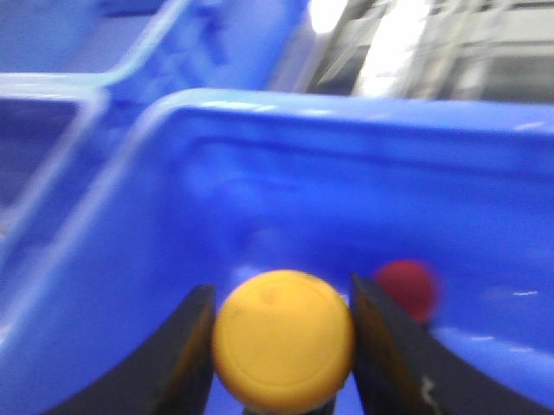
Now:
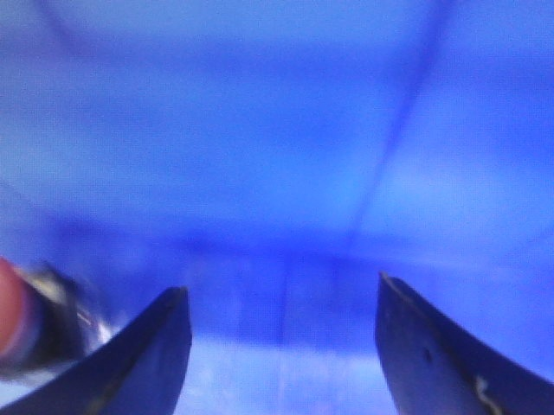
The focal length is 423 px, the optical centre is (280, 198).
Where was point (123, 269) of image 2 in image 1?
[461, 278]
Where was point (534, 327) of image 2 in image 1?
out of view
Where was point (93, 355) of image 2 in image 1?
on the gripper
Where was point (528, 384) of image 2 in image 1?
on the gripper
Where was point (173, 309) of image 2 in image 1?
on the gripper
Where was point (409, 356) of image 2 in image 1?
on the gripper
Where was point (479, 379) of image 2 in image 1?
on the gripper
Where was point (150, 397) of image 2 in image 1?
on the gripper
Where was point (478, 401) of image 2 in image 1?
on the gripper
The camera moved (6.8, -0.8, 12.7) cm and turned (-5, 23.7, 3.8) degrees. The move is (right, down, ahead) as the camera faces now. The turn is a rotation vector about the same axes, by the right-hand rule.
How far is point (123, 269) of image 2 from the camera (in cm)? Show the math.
Match in image 1: (461, 278)
Lens distortion: small
Without the rotation = (461, 278) rotated by (5, -23.7, -3.8) degrees = (278, 229)
Disparity in x = 278 - 123 = 155 px
Pixels from centre = 278 - 280 = -2 px
Depth = (focal length · move right - pixels from centre · move ahead) / disparity = (423 · 6.8 - (-2) · 12.7) / 155 = (2876.4 - (-25.4)) / 155 = 2901.8 / 155 = 18.7 cm
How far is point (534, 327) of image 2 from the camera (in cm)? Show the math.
Match in image 1: out of view, so can't triangulate
Depth by eye ≈ 17.7 cm
